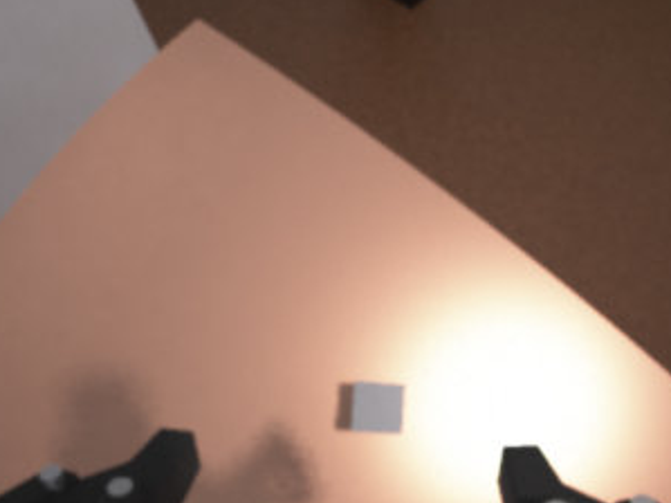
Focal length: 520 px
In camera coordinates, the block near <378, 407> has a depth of 10.0 inches.
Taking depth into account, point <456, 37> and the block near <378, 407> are 54.7 inches apart.
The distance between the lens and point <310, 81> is 54.2 inches.
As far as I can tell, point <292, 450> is 10.8 inches from the camera.
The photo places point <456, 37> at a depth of 55.4 inches.
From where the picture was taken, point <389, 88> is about 53.5 inches away.
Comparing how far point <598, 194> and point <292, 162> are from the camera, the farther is point <598, 194>.
